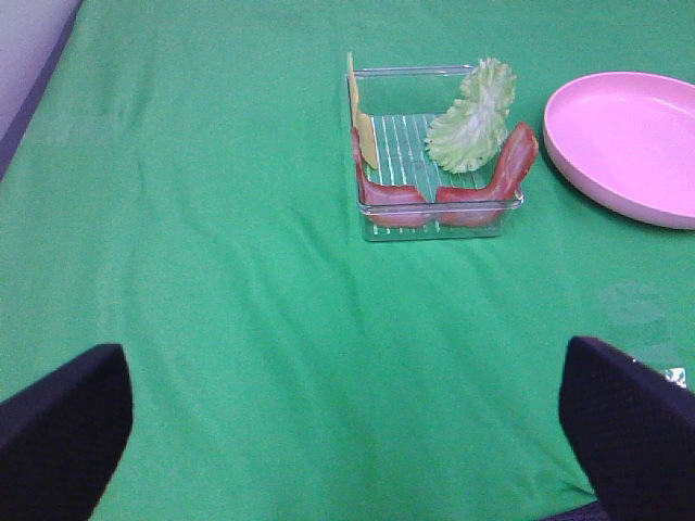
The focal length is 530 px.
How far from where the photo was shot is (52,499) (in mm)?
91

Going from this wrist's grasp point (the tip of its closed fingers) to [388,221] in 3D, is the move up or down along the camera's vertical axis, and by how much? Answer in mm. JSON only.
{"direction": "up", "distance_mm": 44}

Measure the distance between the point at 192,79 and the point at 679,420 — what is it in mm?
608

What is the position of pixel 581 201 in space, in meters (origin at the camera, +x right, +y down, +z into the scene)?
(0.216, -0.032, 0.494)

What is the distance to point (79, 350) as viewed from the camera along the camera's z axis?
0.394 metres

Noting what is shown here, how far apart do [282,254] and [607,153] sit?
13.13 inches

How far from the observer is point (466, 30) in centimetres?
68.1

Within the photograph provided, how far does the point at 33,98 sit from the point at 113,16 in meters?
0.159

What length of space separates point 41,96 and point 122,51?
0.106 m

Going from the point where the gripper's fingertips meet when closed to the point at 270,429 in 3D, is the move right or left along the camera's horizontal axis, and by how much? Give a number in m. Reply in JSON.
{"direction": "left", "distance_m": 0.049}

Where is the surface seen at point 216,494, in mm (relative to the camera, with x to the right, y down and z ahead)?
(-79, 158, 332)

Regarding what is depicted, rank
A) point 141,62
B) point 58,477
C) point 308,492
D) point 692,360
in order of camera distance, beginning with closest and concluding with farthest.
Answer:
point 58,477
point 308,492
point 692,360
point 141,62

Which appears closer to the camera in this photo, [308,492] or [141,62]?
[308,492]

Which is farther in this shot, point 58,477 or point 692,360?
point 692,360

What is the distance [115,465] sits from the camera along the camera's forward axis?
0.114 m

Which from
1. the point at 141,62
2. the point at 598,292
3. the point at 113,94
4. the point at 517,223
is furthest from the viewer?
the point at 141,62

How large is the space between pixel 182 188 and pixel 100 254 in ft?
0.311

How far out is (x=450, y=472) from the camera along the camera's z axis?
1.121 ft

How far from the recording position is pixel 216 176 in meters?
0.511

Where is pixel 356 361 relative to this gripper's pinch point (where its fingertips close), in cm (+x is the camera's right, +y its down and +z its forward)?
(0.8, 5.9, 26.8)

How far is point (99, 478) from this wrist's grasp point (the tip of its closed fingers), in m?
0.053

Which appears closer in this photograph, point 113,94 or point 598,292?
point 598,292

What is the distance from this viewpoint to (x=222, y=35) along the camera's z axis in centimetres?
67.1

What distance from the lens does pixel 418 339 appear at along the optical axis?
0.401 metres

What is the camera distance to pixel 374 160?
520 millimetres

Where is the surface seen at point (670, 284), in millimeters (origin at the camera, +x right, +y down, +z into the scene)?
(261, 39, 436)

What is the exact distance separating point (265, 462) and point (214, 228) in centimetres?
20.7
